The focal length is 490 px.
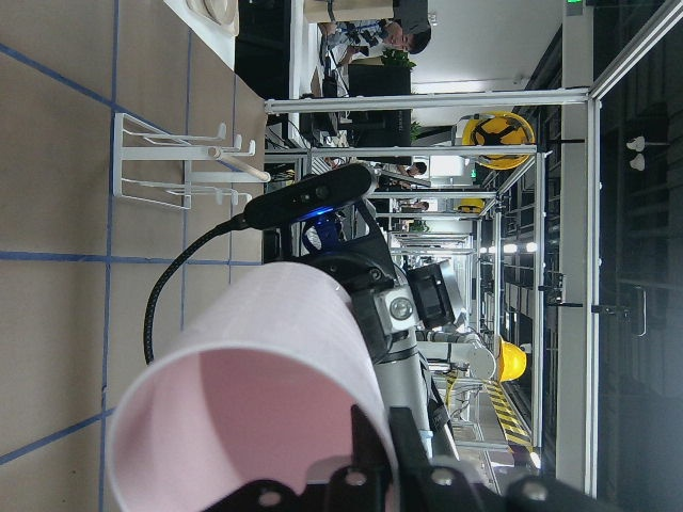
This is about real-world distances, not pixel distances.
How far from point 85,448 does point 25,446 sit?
122 mm

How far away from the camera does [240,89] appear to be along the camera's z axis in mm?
1278

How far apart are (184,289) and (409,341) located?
716mm

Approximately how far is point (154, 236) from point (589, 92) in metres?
1.147

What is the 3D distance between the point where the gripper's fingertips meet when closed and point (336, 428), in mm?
40

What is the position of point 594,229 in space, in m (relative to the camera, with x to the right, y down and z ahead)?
(0.744, -0.084, 1.471)

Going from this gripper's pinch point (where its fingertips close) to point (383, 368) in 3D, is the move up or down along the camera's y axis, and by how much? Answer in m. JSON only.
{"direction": "down", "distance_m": 0.034}

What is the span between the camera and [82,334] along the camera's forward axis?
0.713 metres

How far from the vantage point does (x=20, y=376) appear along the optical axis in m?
0.604

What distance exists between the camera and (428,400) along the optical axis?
0.546 meters

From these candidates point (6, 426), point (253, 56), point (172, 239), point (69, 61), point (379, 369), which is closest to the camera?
point (379, 369)

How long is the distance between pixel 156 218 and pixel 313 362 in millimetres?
841

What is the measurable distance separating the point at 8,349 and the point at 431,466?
2.065 feet

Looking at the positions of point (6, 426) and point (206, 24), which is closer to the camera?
point (6, 426)

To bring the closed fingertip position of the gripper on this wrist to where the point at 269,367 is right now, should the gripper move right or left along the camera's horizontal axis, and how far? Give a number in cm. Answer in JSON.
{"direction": "left", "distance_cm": 4.4}

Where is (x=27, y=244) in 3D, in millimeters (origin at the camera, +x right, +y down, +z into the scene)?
(-391, -16, 608)

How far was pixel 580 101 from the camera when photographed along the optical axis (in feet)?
4.367

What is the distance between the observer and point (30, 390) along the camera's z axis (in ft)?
2.032

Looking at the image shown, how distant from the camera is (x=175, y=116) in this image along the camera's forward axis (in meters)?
0.955

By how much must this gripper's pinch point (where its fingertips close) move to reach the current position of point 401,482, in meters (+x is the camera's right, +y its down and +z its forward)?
(0.001, -0.005, -0.044)

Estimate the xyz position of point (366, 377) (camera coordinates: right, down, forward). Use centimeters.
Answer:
(0.7, 3.5, 14.7)

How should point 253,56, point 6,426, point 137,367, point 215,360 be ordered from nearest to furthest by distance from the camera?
point 215,360 → point 6,426 → point 137,367 → point 253,56

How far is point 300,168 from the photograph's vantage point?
208.3 cm

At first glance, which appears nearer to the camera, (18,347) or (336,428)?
(336,428)

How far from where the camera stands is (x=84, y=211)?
71.1 centimetres

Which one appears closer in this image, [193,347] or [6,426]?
[193,347]
